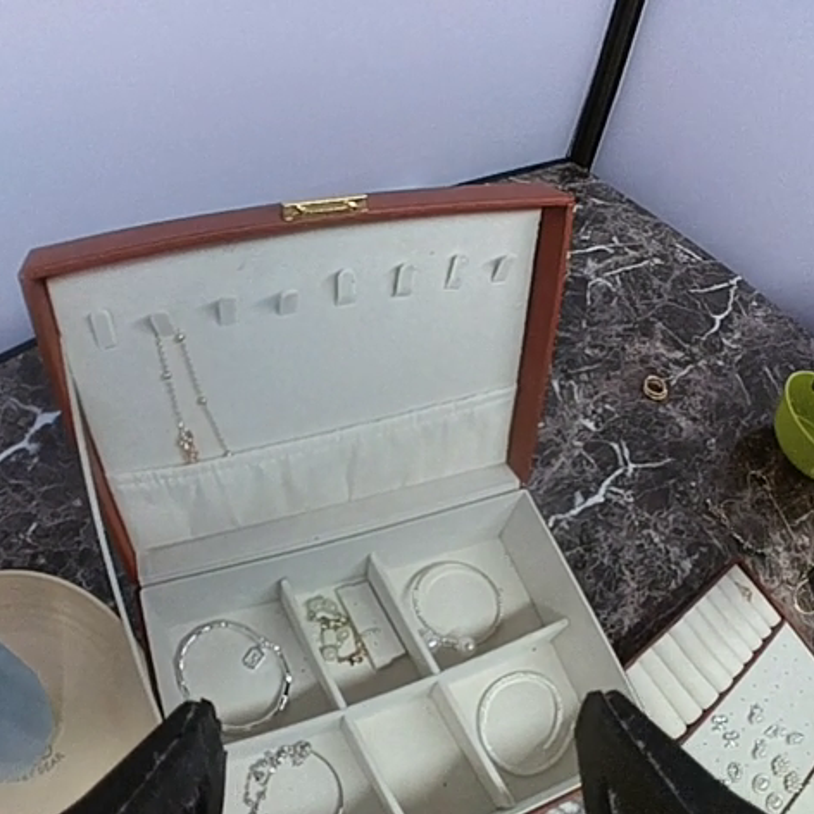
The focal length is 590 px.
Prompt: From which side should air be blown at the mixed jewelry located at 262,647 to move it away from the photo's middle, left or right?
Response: Right.

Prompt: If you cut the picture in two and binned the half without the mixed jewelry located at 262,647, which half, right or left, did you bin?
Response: Right.

